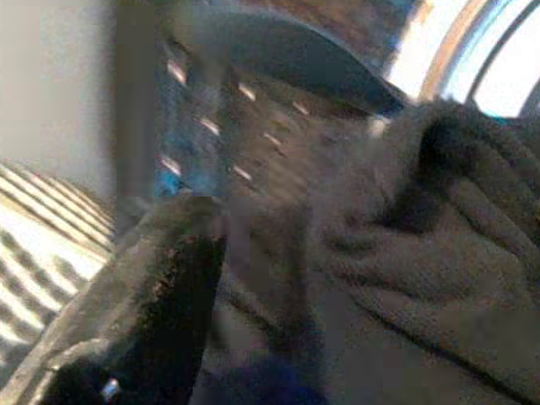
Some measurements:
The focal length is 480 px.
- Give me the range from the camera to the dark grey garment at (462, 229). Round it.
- 0.10 metres.
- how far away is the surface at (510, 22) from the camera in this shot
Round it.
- 0.46 metres.
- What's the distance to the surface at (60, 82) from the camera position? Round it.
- 0.21 metres.
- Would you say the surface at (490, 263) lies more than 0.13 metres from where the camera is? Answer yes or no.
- No.
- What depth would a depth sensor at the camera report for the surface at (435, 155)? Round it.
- 0.10 metres.
